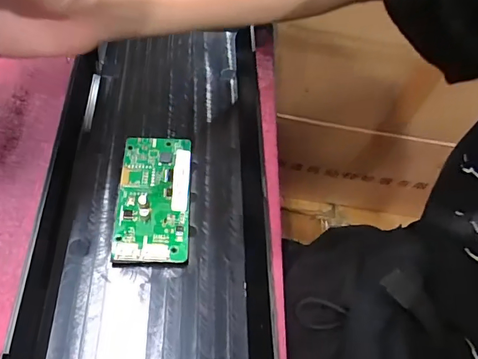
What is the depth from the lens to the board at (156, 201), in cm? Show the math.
Edges: (152, 137), (149, 264)
Physical size across the view ≈ 8.7 cm
Size in pixels = √((152 − 149)² + (264 − 137)²) = 127 px
Focal length ≈ 430 px
Depth = focal length × physical size ÷ size in pixels = 430 × 8.7 ÷ 127 = 29.5 cm
